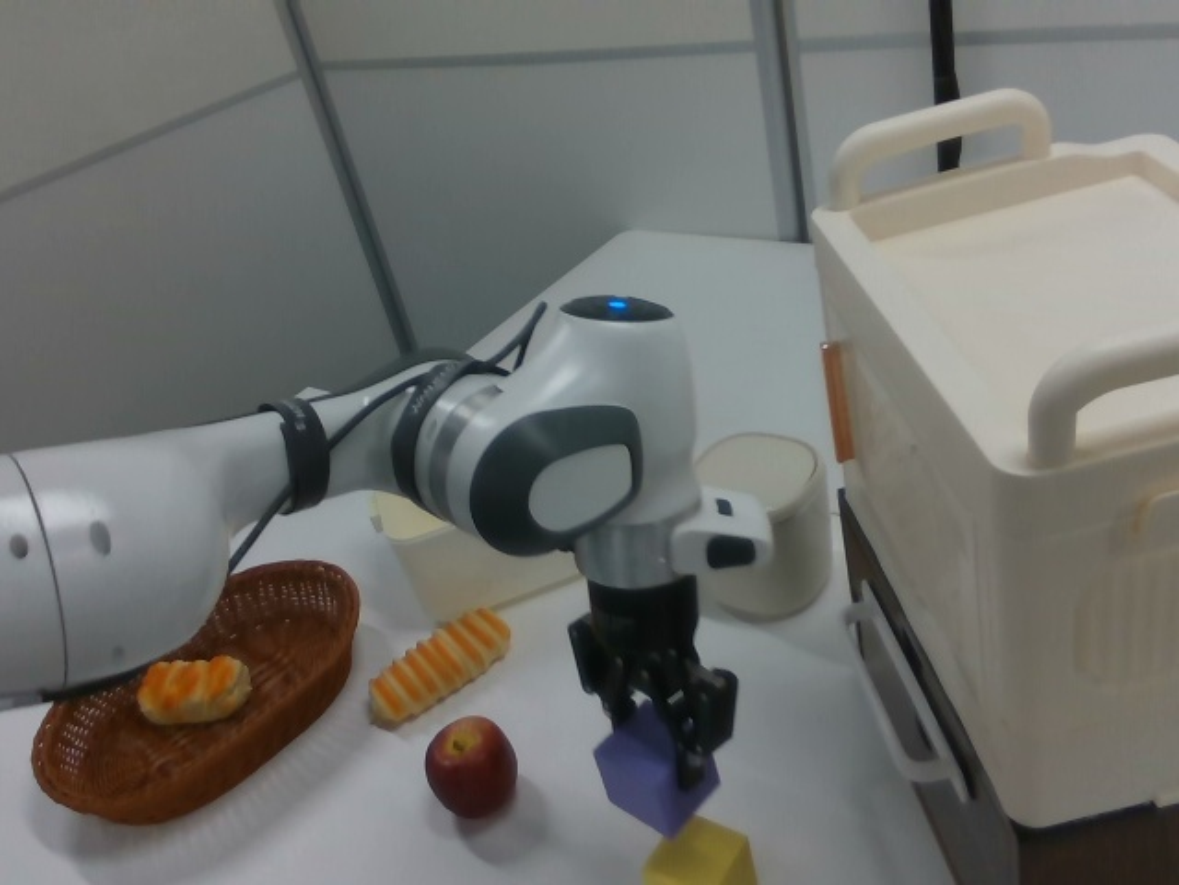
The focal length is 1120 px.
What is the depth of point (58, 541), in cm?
47.1
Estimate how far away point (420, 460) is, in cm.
65.0
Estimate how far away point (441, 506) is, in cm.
64.7
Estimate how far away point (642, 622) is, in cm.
72.9
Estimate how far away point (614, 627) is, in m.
0.74
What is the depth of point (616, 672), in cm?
78.6
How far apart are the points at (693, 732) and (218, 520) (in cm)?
38.4
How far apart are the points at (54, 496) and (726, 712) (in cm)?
45.0
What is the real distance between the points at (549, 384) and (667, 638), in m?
0.21
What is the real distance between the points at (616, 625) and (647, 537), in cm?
7.5
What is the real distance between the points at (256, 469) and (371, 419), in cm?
8.1
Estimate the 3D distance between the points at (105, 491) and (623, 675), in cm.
41.0
